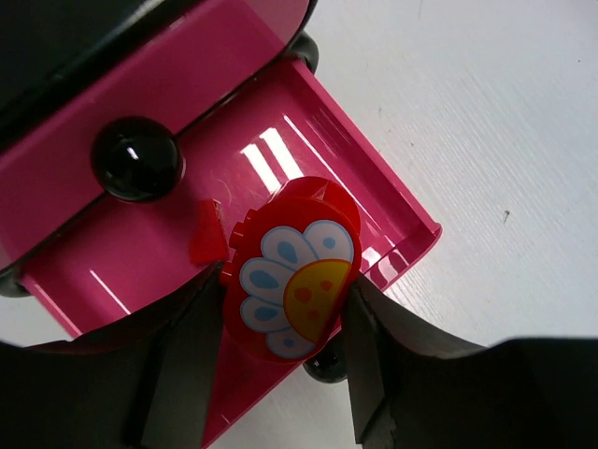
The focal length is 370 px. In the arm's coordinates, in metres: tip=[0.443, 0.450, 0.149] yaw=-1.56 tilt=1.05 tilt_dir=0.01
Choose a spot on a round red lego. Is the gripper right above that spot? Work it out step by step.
Round red lego: pixel (294, 267)
Where the gripper would land: (283, 270)
Offset right in the image ≈ 0.005 m
Offset up in the image ≈ 0.000 m
Image right, in the arm's axes = (cos(yaw), sin(yaw)) = (cos(-1.56), sin(-1.56)) = (0.011, -1.000)
Image up, in the arm's axes = (-sin(yaw), cos(yaw)) = (1.000, 0.011)
Move = offset right * image right + offset up * image up = 0.005 * (0.011, -1.000) + 0.000 * (1.000, 0.011) = (0.000, -0.005) m
Goal = tip + move = (0.443, 0.450) + (0.000, -0.005) = (0.443, 0.445) m
Distance to move = sqrt(0.000^2 + (-0.005)^2) = 0.005 m
Lined up (within 0.02 m)? 0.005 < 0.02, so yes
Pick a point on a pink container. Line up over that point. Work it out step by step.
Pink container: pixel (112, 271)
Where the gripper would land: (283, 270)
Offset right in the image ≈ -0.097 m
Offset up in the image ≈ 0.001 m
Image right, in the arm's axes = (cos(yaw), sin(yaw)) = (cos(-1.56), sin(-1.56)) = (0.011, -1.000)
Image up, in the arm's axes = (-sin(yaw), cos(yaw)) = (1.000, 0.011)
Move = offset right * image right + offset up * image up = -0.097 * (0.011, -1.000) + 0.001 * (1.000, 0.011) = (0.000, 0.097) m
Goal = tip + move = (0.443, 0.450) + (0.000, 0.097) = (0.443, 0.547) m
Distance to move = sqrt(0.000^2 + 0.097^2) = 0.097 m
Already lined up (within 0.02 m)? 0.097 >= 0.02, so no
